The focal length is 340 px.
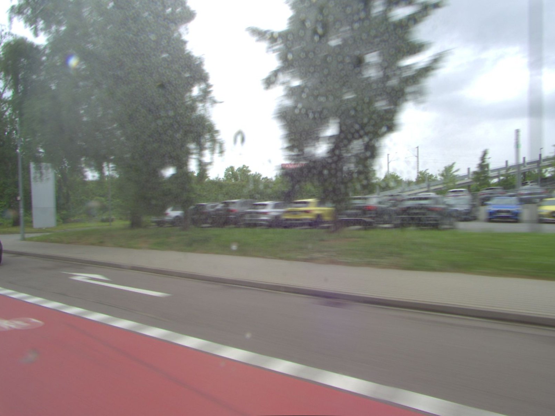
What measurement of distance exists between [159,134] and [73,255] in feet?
17.3

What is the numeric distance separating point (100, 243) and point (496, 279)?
621 inches

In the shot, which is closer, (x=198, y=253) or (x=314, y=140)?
(x=314, y=140)

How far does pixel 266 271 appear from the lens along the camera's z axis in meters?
8.47

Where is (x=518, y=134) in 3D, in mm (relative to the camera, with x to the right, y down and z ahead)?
(24450, -7197, 33225)

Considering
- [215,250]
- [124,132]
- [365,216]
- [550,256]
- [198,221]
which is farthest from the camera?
[198,221]

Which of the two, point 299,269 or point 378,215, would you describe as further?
point 378,215

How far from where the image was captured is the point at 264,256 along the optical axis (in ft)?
34.2

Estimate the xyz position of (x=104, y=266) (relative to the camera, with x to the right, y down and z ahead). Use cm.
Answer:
(-534, 174, 1091)

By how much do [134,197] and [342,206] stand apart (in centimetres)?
980

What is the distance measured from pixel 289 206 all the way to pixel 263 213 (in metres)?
5.95

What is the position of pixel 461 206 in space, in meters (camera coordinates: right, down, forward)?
(12.09, -0.07, 21.71)

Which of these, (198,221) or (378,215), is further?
(198,221)

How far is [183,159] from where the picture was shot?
14.8 metres

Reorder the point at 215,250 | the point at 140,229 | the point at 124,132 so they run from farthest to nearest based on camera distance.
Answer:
the point at 140,229
the point at 124,132
the point at 215,250

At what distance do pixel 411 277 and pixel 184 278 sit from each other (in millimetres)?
5429

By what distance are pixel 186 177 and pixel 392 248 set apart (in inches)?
354

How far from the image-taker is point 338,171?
34.3 feet

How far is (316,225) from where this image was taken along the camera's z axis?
51.9 feet

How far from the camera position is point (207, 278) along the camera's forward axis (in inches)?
328

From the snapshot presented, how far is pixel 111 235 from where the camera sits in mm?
17193

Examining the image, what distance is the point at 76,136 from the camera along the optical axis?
17068mm

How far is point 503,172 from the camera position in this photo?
2496 inches
